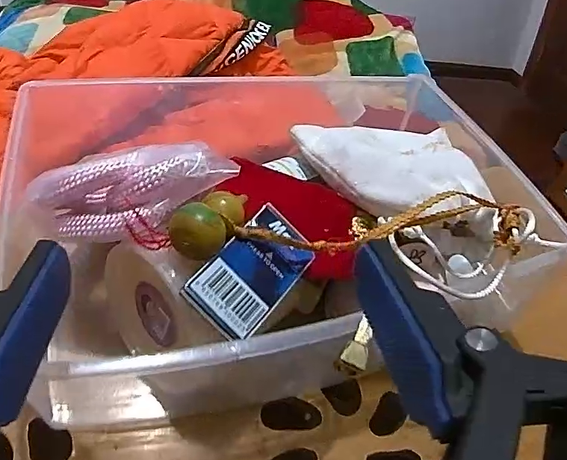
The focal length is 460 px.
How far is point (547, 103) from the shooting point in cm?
213.6

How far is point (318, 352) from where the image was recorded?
0.158 meters

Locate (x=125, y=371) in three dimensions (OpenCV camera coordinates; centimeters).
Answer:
(-4.3, 4.3, 12.3)

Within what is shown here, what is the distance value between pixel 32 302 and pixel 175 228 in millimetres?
71

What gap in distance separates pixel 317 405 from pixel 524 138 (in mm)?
2107

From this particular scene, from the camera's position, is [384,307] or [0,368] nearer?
[0,368]

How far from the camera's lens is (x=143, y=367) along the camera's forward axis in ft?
0.411

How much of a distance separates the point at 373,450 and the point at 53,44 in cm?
38.2

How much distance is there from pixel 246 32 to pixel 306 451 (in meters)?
0.360

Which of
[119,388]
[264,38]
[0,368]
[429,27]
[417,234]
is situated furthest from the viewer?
[429,27]

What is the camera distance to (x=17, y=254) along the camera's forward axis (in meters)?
0.147

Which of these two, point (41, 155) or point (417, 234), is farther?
point (41, 155)

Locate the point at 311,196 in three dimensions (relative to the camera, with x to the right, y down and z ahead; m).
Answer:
(0.013, -0.015, 0.211)

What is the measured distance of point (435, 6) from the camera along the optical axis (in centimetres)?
194.3

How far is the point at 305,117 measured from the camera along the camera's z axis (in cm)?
27.7

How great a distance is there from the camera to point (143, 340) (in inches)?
7.32

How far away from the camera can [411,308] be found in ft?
0.296

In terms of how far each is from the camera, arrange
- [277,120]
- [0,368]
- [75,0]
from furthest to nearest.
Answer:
[75,0] > [277,120] > [0,368]

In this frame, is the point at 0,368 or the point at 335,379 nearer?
the point at 0,368

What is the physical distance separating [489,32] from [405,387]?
256.0 centimetres

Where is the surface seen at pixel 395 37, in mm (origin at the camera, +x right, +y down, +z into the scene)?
(213, -336, 763)

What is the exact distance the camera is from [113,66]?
309 mm

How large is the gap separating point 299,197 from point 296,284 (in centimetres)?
5.4
